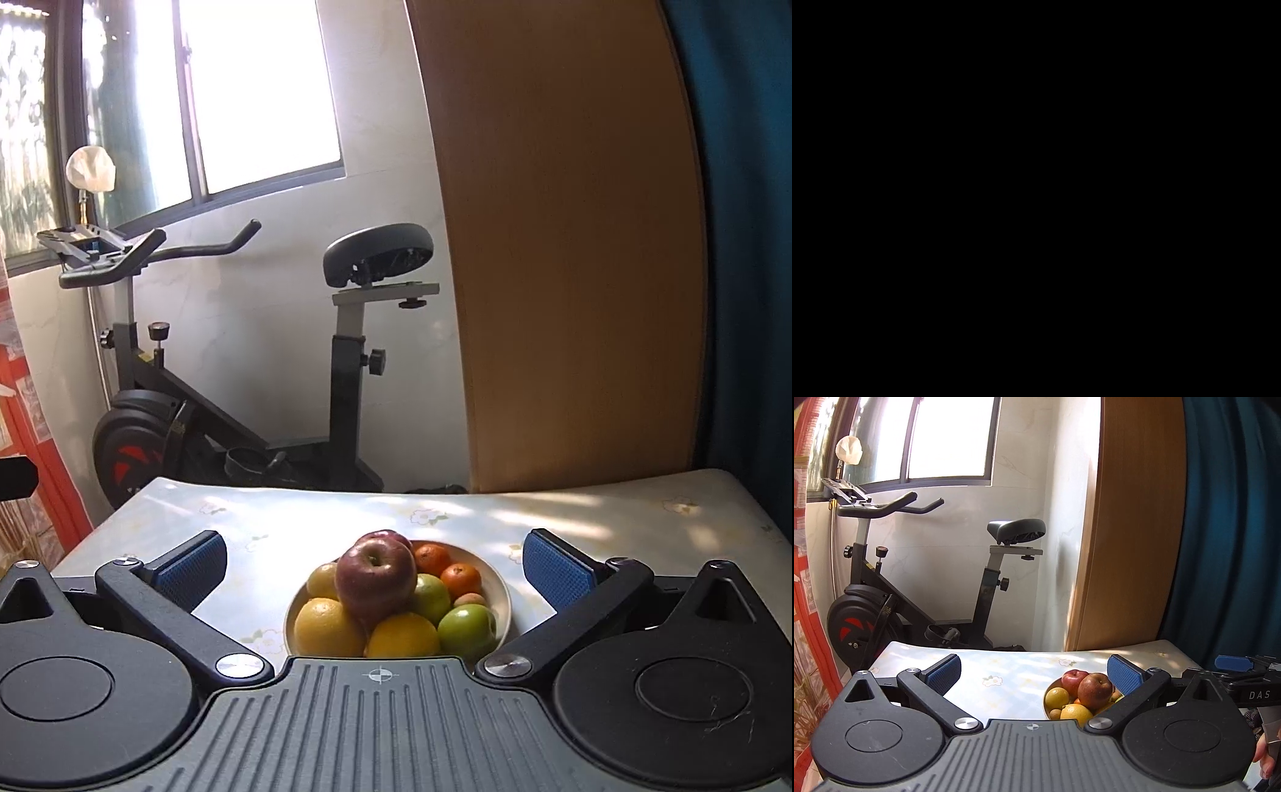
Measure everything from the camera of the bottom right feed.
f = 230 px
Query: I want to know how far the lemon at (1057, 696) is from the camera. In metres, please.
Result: roughly 0.397 metres
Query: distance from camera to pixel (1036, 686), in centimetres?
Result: roughly 48.0 centimetres
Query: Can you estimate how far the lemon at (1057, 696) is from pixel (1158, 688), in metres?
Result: roughly 0.348 metres
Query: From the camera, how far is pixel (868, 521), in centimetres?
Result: roughly 68.2 centimetres
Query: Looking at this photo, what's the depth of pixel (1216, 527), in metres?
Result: roughly 0.500 metres
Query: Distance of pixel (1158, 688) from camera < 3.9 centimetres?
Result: no
